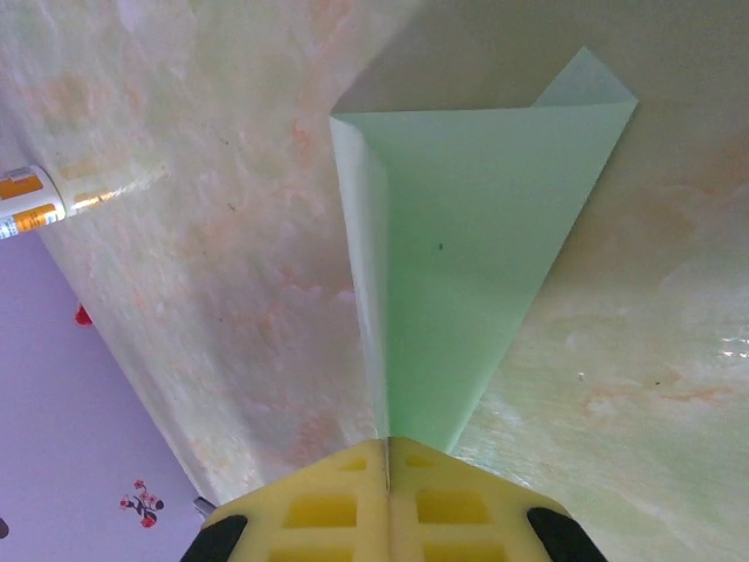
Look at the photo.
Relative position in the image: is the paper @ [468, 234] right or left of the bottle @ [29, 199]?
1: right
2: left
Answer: 1: right
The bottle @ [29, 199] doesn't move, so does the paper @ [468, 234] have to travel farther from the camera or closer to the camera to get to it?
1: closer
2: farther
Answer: 2: farther
